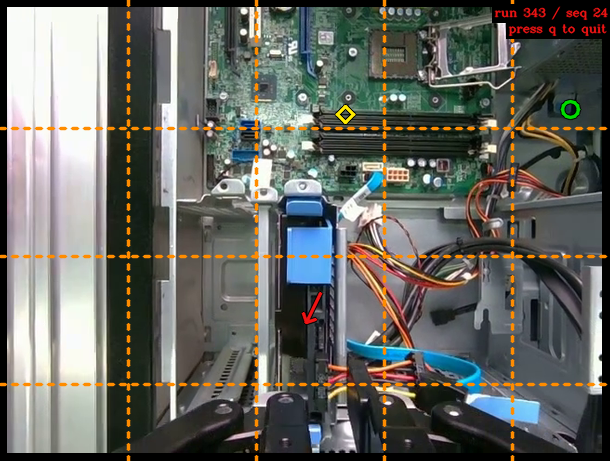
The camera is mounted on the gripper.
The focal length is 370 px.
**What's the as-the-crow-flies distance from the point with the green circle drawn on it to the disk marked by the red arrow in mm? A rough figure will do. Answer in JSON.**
{"value_mm": 329}

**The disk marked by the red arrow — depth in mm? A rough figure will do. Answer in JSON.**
{"value_mm": 178}

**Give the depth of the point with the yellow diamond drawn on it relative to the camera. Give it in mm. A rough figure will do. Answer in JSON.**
{"value_mm": 311}

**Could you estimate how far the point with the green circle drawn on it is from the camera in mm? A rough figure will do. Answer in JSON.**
{"value_mm": 334}

